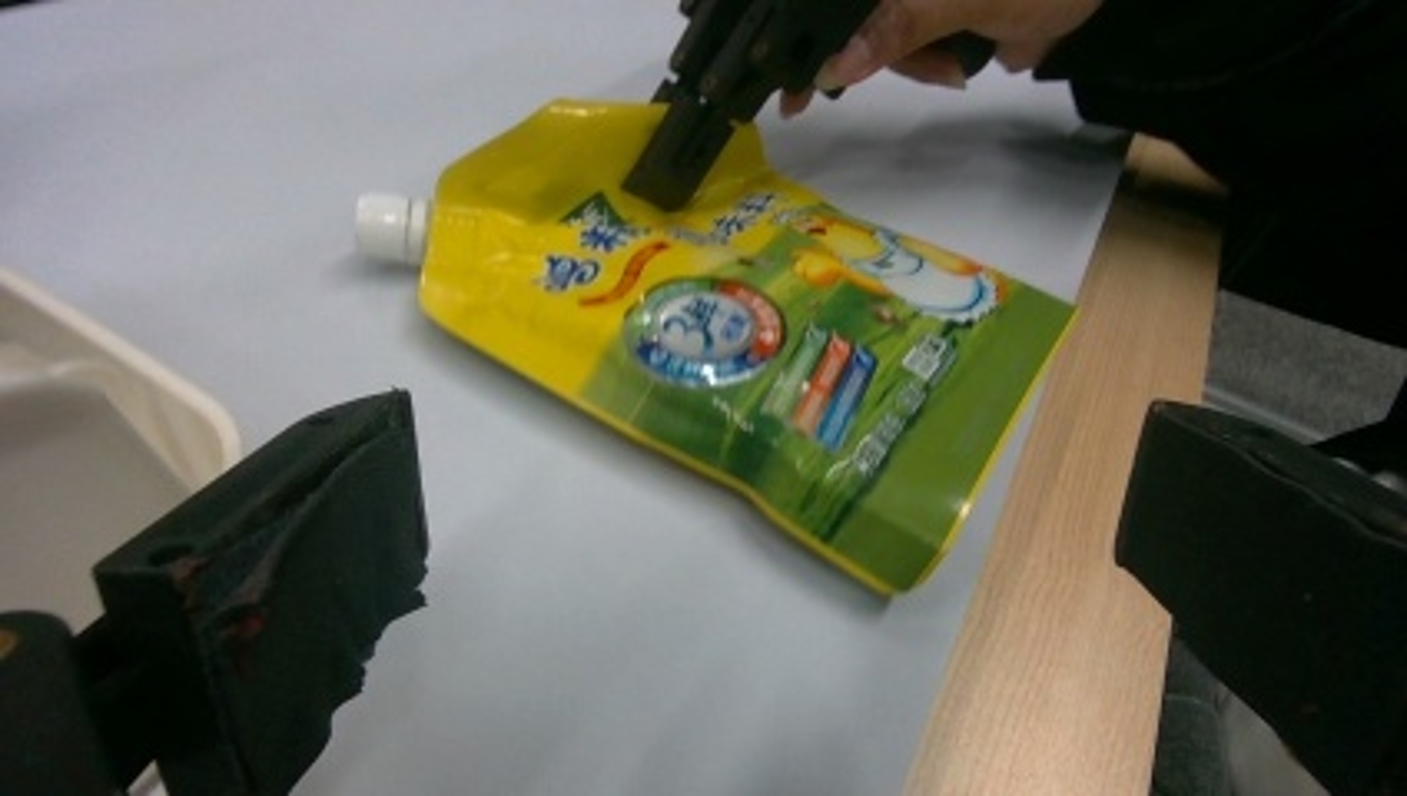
The smooth white plastic cap is roughly 2 centimeters across.
From the lens, the smooth matt sheet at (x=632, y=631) is about 16 centimeters away.
A string stretched from the counter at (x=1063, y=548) to the smooth white plastic cap at (x=393, y=230) would measure 22 centimeters.
